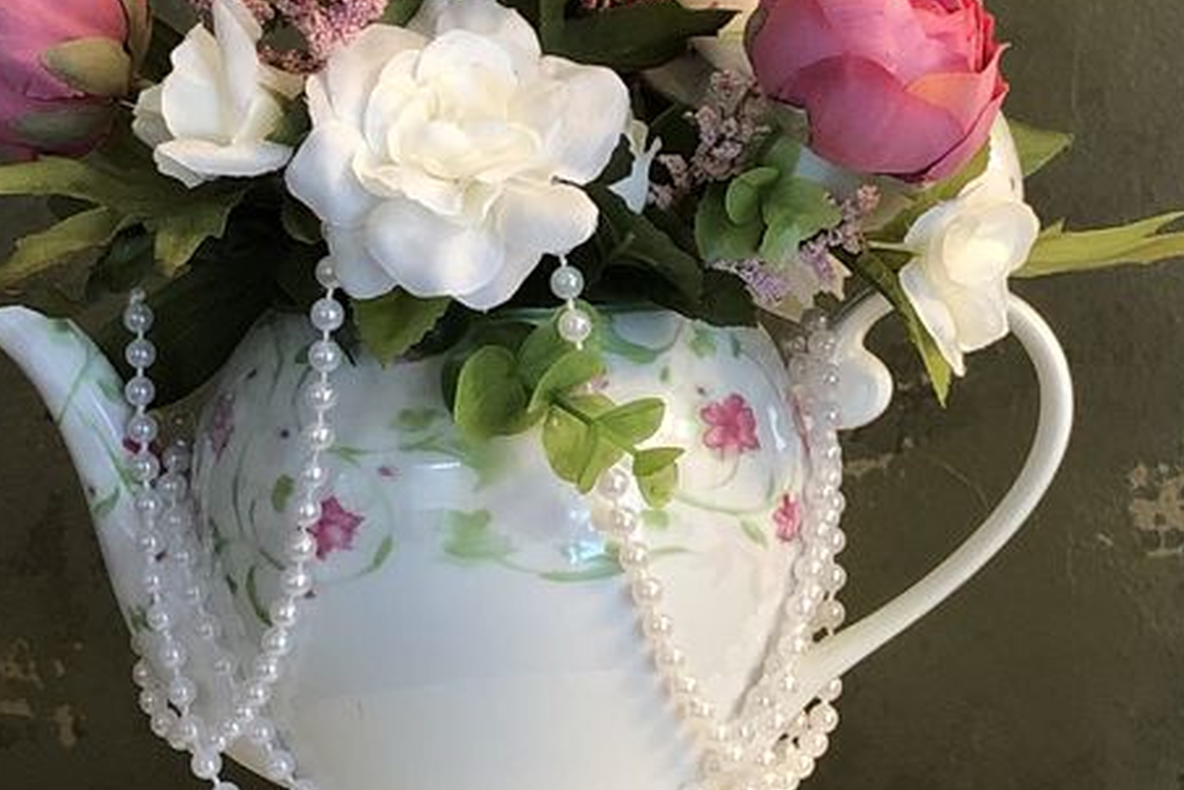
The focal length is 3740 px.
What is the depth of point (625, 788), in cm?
75.8
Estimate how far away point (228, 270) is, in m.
0.773
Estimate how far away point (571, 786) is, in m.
0.752
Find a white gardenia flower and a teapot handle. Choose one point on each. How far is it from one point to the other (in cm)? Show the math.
White gardenia flower: at (453, 153), depth ≈ 69.0 cm
Teapot handle: at (1002, 514), depth ≈ 80.8 cm
Offset across the image ≈ 13.2 cm
Depth offset = 80.8 − 69.0 = 11.8 cm
Straight-line distance = √(offset across the image² + depth offset²) = √(13.2² + 11.8²) = 17.7 cm
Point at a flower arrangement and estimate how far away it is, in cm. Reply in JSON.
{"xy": [516, 22], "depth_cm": 69.9}
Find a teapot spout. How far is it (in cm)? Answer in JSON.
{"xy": [79, 430], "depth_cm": 77.3}
